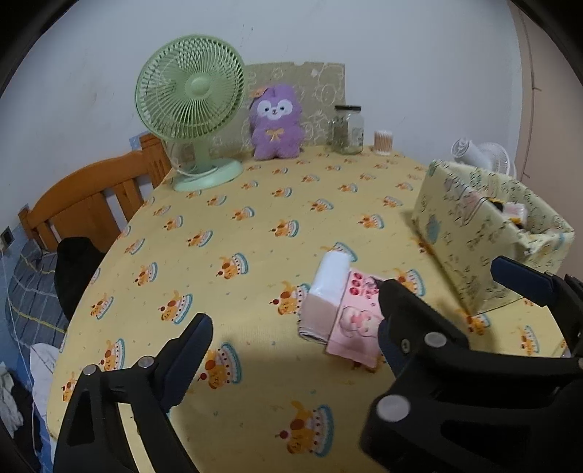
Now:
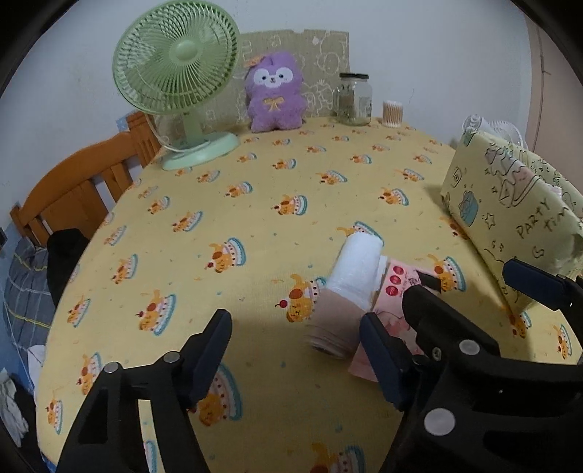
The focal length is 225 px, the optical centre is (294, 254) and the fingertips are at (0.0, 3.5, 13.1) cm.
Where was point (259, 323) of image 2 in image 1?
[257, 315]
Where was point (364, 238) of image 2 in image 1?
[338, 254]
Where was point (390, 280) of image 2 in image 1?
[352, 283]
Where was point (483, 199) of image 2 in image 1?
[443, 220]
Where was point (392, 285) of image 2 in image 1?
[354, 287]
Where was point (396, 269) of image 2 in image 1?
[356, 275]
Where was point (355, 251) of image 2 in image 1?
[329, 264]
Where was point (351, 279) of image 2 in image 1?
[327, 285]
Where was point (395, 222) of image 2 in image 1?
[369, 242]
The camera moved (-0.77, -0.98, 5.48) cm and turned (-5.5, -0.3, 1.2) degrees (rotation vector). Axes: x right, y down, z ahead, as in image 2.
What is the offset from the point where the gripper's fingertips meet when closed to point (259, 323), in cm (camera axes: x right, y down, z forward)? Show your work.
In image 1: (257, 315)
Lens distortion: small
With the camera's turn undone = (257, 315) rotated by (5.5, 0.3, -1.2) degrees = (260, 293)
Parallax in y = 293 - 323 = -30 px
Pixels from centre = 293 - 254 = 39 px
Depth = (focal length * move down - pixels from centre * move ahead) / parallax = (225 * (-0.98) - 39 * 5.48) / (-30) = (-220.5 - 213.72) / (-30) = -434.22 / (-30) = 14.5 cm
Right of the camera ~ -2.3 cm
Down from the camera ~ 4.6 cm
From the fingertips = (right, down, depth) - fingertips = (-2.3, 4.6, 14.5) - (0.0, 3.5, 13.1) = (-2.3, 1.1, 1.4) cm
Between the fingers? maybe
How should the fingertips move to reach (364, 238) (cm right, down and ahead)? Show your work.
In image 1: (338, 254)
Lens distortion: small
With the camera's turn undone = (338, 254) rotated by (5.5, 0.3, -1.2) degrees = (339, 231)
Parallax in x = 339 - 364 = -25 px
Pixels from centre = 339 - 294 = 45 px
Depth = (focal length * move right - pixels from centre * move ahead) / parallax = (225 * (-0.77) - 45 * 5.48) / (-25) = (-173.25 - 246.6) / (-25) = -419.85 / (-25) = 16.8 cm
Right of the camera ~ 5.4 cm
Down from the camera ~ -1.3 cm
From the fingertips = (right, down, depth) - fingertips = (5.4, -1.3, 16.8) - (0.0, 3.5, 13.1) = (5.4, -4.8, 3.7) cm
Between the fingers? no
